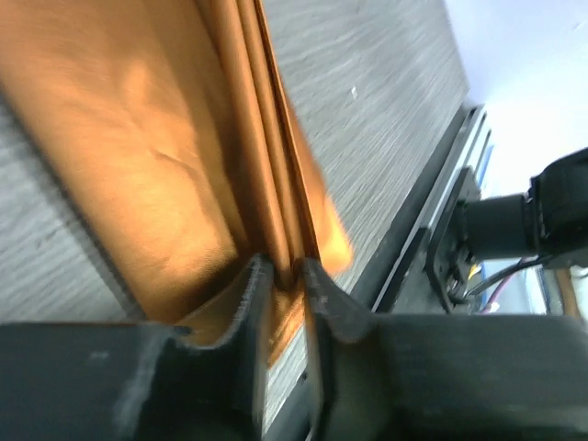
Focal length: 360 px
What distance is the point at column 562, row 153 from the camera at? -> 562 mm
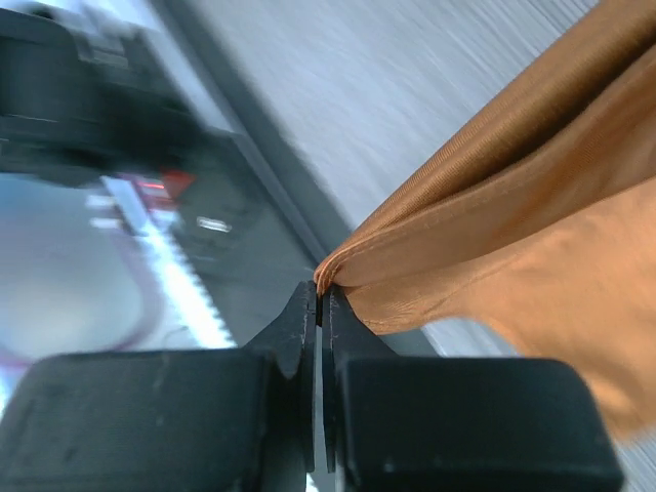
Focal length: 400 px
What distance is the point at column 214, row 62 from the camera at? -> 301 mm
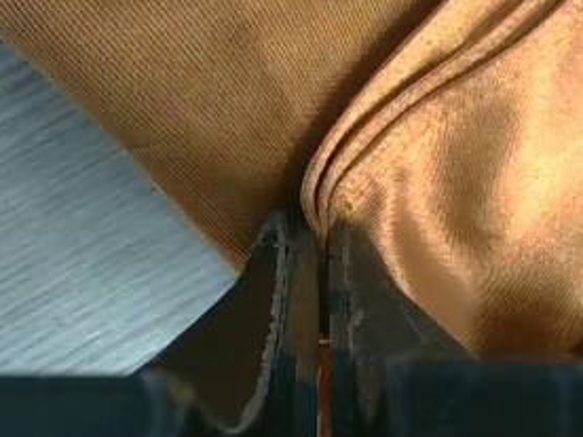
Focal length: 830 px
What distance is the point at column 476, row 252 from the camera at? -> 168 mm
